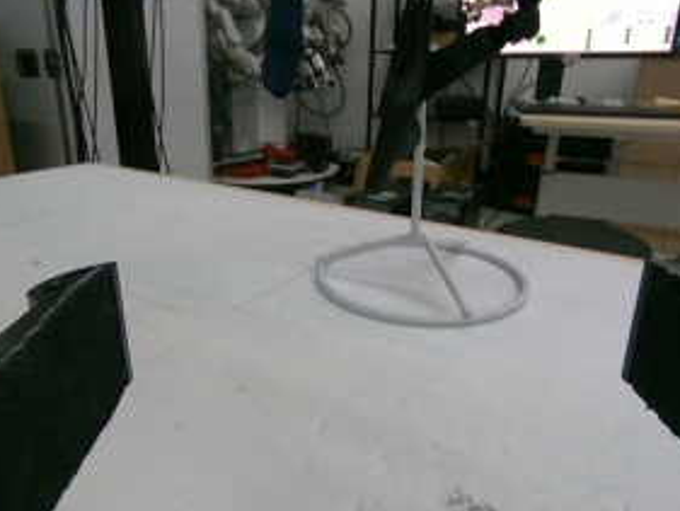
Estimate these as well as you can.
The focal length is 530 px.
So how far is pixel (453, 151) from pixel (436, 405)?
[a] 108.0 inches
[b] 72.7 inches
a
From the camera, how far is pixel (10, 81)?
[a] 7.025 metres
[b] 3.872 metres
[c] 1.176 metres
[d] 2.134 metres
d
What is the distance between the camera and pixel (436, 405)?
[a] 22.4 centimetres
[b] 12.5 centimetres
a
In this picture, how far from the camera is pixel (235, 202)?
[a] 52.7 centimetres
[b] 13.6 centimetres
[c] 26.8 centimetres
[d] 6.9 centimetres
a
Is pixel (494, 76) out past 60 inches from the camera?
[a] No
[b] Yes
b
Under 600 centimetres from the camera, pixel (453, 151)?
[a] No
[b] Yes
b
